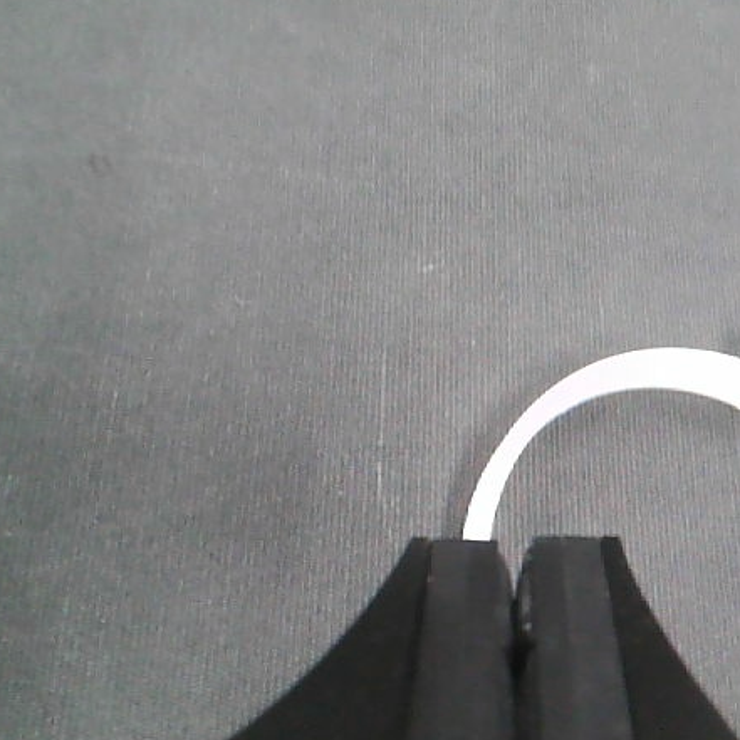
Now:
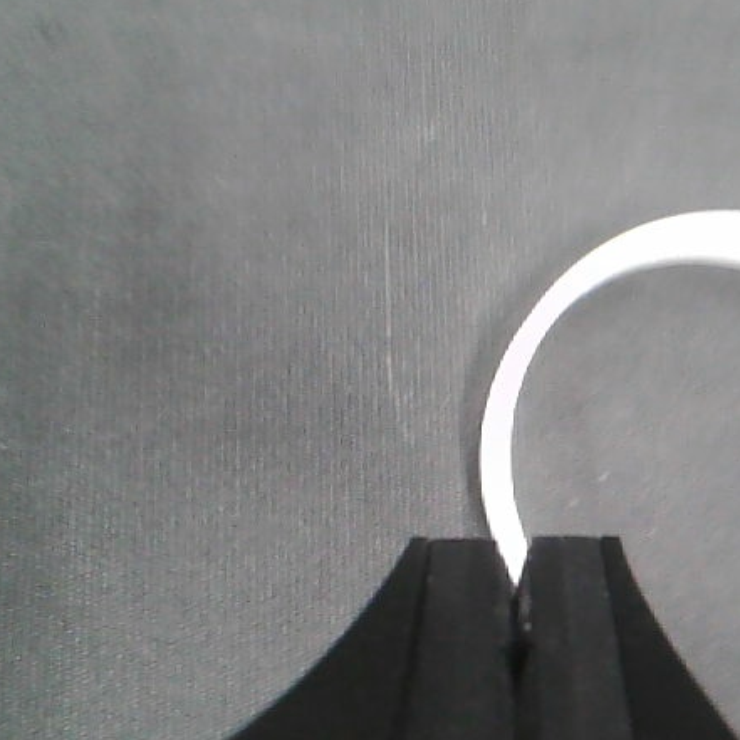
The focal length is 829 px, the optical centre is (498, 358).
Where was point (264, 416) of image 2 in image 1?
[259, 515]
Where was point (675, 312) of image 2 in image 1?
[641, 436]
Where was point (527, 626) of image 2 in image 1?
on the gripper
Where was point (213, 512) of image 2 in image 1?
[203, 605]
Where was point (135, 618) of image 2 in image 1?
[117, 708]
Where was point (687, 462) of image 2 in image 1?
[652, 576]
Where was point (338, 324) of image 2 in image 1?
[334, 432]
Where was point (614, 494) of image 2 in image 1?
hidden
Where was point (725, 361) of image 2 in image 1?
[687, 483]
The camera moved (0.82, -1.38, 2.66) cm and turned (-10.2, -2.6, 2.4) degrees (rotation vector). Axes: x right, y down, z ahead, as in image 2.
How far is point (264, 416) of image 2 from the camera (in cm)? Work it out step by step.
Same point in image 1: (259, 515)
Lens distortion: small
With the camera's turn undone = (259, 515) rotated by (10.2, 2.6, -2.4) degrees = (307, 373)
Disparity in x = 307 - 264 = 43 px
Pixels from centre = 307 - 498 = -191 px
Depth = (focal length * move right - pixels from centre * move ahead) / disparity = (829 * 0.82 - (-191) * 2.66) / 43 = (679.78 - (-508.06)) / 43 = 1187.84 / 43 = 27.6 cm
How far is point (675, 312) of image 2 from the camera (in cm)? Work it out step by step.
Same point in image 1: (641, 436)
Lens distortion: small
With the camera's turn undone = (641, 436) rotated by (10.2, 2.6, -2.4) degrees = (680, 281)
Disparity in y = 281 - 312 = -31 px
Pixels from centre = 281 - 358 = -77 px
Depth = (focal length * move down - pixels from centre * move ahead) / disparity = (829 * (-1.38) - (-77) * 2.66) / (-31) = (-1144.02 - (-204.82)) / (-31) = -939.2 / (-31) = 30.3 cm
